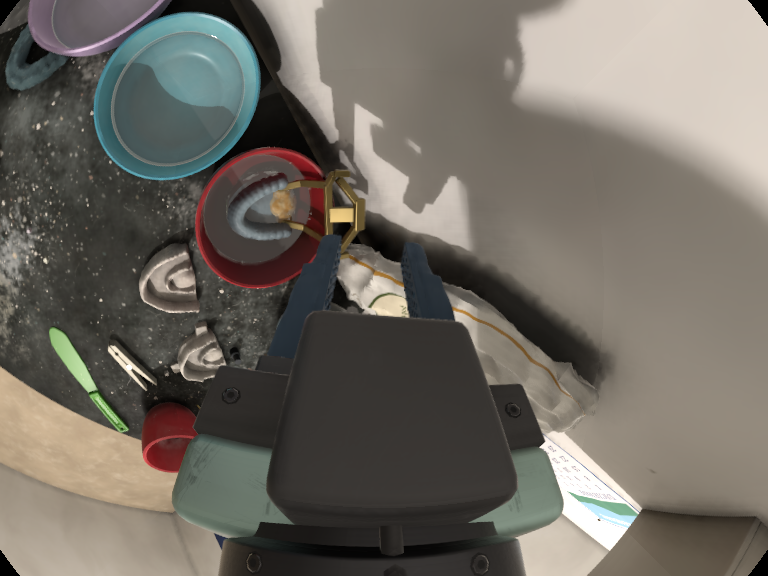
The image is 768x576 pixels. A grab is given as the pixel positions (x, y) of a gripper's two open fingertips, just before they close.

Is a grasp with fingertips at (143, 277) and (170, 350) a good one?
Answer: No

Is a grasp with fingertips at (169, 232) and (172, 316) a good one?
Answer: Yes

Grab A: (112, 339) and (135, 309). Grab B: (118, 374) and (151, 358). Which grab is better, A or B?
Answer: B

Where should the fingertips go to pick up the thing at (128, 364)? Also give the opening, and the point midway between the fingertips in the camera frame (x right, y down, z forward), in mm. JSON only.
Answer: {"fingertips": [[119, 371], [144, 356]], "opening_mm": 38, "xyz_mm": [-261, 79, 198]}

